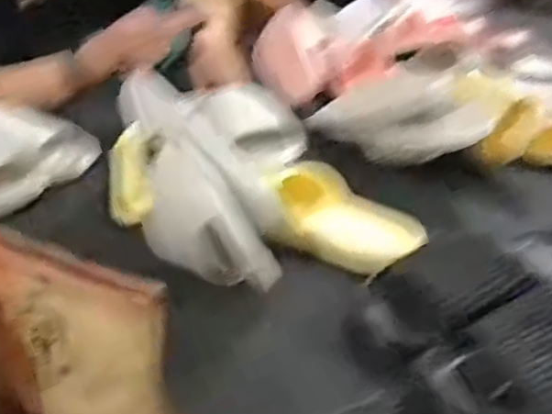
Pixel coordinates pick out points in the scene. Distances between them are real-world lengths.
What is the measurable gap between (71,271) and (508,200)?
0.560 metres

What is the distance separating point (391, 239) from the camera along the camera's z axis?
0.700 metres

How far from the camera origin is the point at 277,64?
4.123 feet

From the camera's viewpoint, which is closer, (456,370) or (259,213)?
(456,370)

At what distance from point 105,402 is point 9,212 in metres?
0.398

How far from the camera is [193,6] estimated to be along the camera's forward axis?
113.2cm

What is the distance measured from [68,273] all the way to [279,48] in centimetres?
87.6

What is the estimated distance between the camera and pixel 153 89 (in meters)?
0.705

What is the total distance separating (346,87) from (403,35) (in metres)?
0.169

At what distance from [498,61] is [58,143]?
79.6cm

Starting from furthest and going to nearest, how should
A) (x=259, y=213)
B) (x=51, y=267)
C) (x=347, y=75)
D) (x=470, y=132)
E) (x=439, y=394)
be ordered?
1. (x=347, y=75)
2. (x=470, y=132)
3. (x=259, y=213)
4. (x=439, y=394)
5. (x=51, y=267)

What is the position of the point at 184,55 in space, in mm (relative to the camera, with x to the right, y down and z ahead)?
(-143, -236, 1082)

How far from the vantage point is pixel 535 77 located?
1.145 metres

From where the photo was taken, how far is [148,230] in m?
0.680

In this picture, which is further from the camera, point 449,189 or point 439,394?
point 449,189

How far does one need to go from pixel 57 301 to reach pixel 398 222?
38.4 centimetres

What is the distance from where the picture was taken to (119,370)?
0.454 meters

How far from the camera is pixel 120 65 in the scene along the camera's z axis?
3.587 feet

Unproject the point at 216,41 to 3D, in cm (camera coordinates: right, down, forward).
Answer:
(-9.7, -27.0, 113.5)

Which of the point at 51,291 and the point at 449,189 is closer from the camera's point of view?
the point at 51,291

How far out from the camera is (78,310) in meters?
0.449

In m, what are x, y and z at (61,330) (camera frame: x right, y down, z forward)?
(-0.142, 0.082, 0.462)

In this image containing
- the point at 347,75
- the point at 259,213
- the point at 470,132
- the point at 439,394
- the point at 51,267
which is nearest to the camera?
the point at 51,267
